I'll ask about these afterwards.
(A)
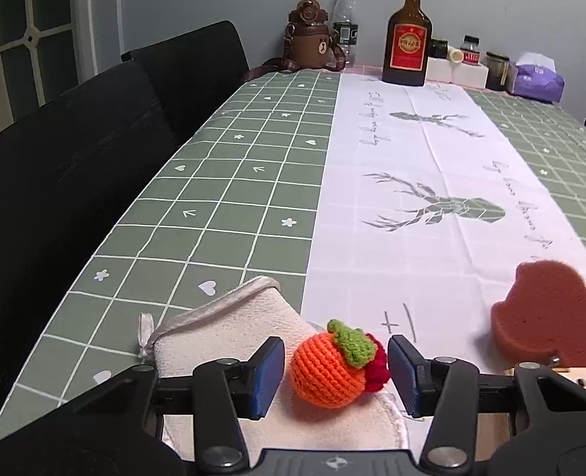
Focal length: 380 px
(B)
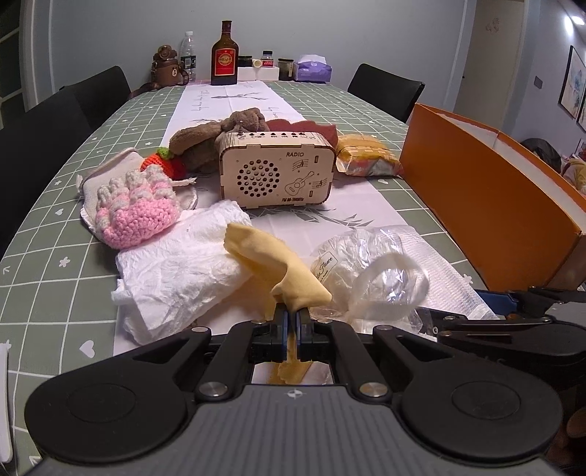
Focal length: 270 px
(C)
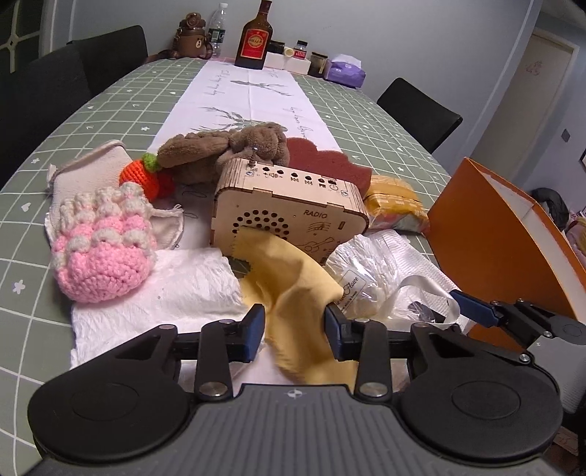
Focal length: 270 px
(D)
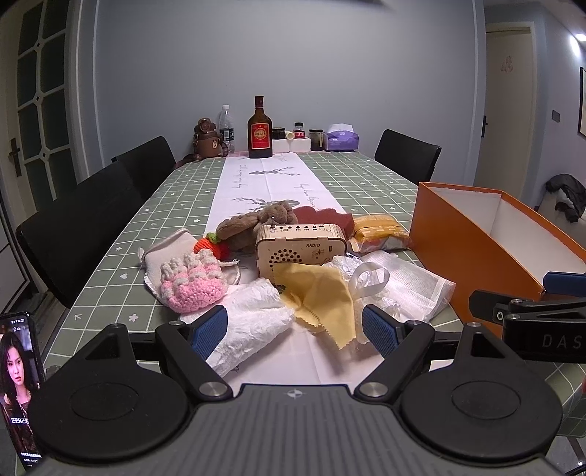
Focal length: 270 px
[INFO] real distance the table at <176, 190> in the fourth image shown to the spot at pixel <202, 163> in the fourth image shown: 12.9 inches
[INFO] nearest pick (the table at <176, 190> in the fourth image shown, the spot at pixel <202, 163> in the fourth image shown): The table at <176, 190> in the fourth image shown
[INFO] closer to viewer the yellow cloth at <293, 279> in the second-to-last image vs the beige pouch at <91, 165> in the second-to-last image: The yellow cloth
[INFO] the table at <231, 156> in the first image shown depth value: 18.0 inches
